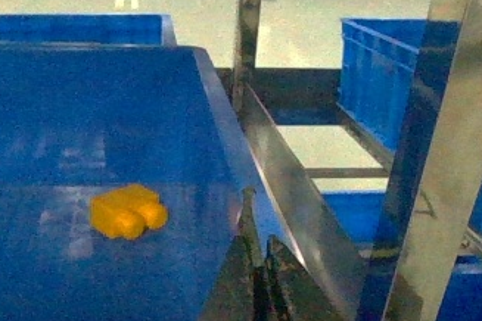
**Question:** Is the orange-yellow block @ (123, 212)'s width under 0.097 m? (yes/no)
**Answer:** yes

**Question:** I'd like the distance from the camera to the orange-yellow block @ (123, 212). (in metres) Round it. Reply in plain English.
**Answer:** It's roughly 0.59 m from the lens.

